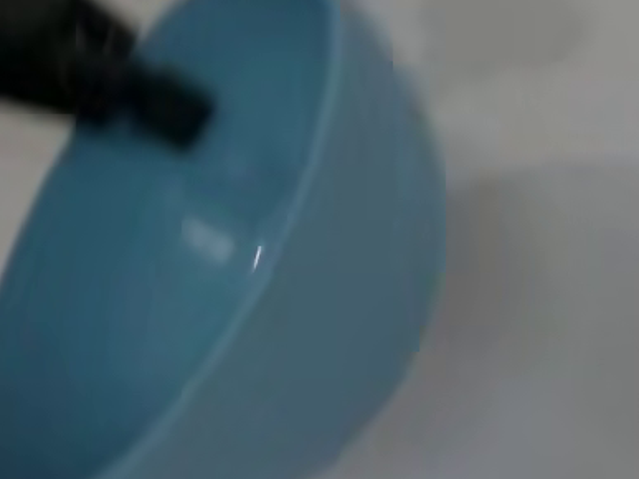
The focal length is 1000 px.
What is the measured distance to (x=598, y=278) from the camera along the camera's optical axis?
0.993 ft

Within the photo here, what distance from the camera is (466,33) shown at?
0.402 meters

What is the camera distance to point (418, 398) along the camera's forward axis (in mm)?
317

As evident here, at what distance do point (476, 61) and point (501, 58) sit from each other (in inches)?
0.43

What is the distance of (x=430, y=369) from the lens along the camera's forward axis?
1.054 ft

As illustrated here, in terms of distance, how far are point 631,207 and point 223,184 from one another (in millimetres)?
129

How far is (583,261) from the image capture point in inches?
12.16

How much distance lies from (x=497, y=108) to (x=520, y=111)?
10mm

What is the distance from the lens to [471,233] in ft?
1.123

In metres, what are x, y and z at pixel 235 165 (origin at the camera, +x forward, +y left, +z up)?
(0.316, 0.026, 0.023)

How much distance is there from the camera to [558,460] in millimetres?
277

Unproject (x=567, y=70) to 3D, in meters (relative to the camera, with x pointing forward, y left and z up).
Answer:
(0.360, -0.090, 0.062)

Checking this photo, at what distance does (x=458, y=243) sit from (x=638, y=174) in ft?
0.214

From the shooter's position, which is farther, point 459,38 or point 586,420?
point 459,38

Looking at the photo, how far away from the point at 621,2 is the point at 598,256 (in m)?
0.113

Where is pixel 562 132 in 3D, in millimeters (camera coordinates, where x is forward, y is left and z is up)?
(344, -85, 37)

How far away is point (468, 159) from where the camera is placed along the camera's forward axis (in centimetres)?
36.2

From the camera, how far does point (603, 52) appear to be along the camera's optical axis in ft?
1.167

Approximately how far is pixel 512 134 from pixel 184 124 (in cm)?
12.1
